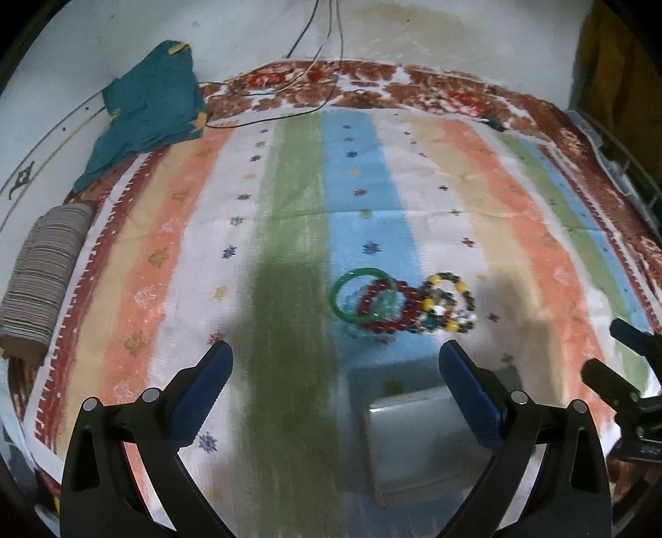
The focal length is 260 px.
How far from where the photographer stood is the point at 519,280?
0.975 feet

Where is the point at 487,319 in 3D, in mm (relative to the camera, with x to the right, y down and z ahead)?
(186, 57, 268)

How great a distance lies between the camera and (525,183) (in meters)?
0.433

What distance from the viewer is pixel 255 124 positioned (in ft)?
1.741

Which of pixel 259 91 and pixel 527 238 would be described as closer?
pixel 527 238

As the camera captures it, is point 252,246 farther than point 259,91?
No

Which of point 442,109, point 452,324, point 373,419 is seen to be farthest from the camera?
point 442,109

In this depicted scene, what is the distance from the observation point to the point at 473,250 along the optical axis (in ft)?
1.055

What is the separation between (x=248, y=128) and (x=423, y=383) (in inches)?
24.82

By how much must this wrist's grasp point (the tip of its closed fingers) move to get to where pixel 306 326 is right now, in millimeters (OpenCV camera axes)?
(-31, 22, 136)

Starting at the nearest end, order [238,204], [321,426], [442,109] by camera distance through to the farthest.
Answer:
[321,426]
[238,204]
[442,109]

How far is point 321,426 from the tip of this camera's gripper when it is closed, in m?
0.134

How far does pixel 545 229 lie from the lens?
35.4cm

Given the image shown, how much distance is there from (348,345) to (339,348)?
1.1cm

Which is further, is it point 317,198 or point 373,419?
point 317,198

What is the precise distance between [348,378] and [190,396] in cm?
18.9

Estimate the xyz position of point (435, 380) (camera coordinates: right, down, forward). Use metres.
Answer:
(0.105, 0.113, 0.236)

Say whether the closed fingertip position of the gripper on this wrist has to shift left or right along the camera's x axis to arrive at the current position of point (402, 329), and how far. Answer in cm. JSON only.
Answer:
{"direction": "right", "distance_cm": 7.3}

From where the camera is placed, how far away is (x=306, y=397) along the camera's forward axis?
0.733 feet

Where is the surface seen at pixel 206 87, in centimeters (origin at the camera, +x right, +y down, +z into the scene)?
(-47.0, -67.3, 65.0)

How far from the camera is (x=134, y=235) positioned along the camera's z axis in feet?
1.131

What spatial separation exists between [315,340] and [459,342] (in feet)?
0.528

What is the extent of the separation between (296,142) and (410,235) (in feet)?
1.040

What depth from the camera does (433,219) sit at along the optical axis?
351mm

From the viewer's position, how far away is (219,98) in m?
0.619

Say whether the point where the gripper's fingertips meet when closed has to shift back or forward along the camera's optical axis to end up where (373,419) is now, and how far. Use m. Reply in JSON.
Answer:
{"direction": "forward", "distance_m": 0.037}

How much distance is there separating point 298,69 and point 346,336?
904 millimetres
